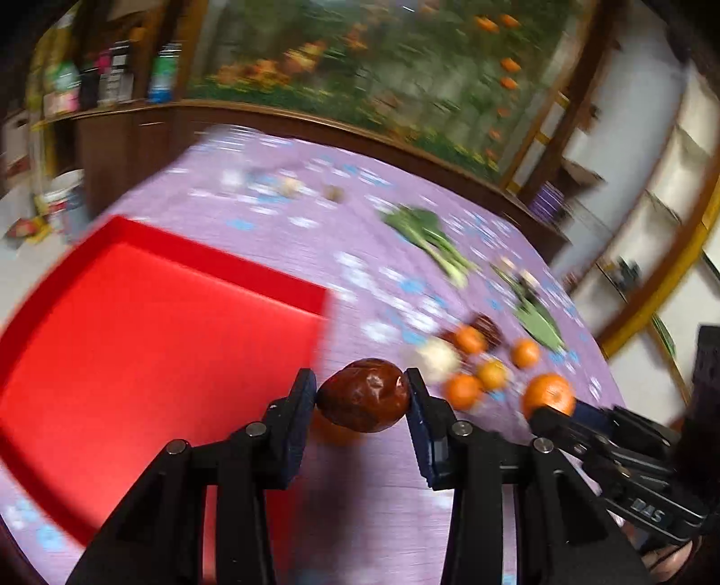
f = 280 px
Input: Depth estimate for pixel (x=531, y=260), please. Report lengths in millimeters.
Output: 586 mm, roughly.
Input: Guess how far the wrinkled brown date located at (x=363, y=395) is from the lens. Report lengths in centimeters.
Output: Somewhere near 10.2 cm.
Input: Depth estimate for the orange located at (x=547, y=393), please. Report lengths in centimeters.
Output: It's 14.0 cm away.
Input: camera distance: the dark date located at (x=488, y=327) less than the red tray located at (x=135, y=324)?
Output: No
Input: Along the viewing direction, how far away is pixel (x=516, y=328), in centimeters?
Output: It's 34.8 cm away.
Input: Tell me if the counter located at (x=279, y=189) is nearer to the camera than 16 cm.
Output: No
